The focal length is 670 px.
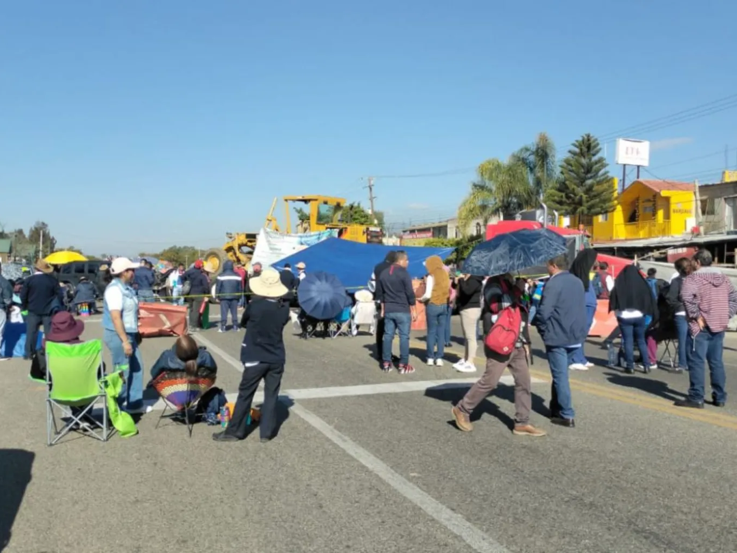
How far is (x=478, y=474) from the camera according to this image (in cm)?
533

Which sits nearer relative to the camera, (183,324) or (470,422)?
(470,422)

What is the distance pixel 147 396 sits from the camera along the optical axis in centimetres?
843

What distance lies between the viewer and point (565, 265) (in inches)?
274

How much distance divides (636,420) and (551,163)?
124 feet

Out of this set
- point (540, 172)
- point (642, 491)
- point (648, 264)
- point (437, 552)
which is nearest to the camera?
point (437, 552)

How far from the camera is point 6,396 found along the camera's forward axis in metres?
8.73

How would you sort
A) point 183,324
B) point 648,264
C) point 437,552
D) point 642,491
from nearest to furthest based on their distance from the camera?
point 437,552 → point 642,491 → point 183,324 → point 648,264

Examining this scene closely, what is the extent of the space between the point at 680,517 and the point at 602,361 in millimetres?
7741

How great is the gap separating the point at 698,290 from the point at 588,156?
1502 inches

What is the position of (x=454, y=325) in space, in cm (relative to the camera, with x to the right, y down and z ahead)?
(247, 140, 1899)

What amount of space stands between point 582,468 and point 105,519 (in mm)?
3665

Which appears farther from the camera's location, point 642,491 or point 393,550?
point 642,491

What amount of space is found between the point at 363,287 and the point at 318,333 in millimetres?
3955

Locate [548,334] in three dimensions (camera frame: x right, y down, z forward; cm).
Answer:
(186, 60, 686)

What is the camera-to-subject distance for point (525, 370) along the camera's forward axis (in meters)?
6.69

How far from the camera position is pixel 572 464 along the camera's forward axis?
559 cm

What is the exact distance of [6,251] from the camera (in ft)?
213

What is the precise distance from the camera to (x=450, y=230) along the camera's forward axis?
73412 mm

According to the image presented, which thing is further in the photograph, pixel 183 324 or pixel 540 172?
pixel 540 172

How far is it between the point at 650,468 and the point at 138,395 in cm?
525

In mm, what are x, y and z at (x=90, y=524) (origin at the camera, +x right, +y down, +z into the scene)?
(-1826, 1631, 4425)

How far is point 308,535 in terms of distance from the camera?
13.7 feet
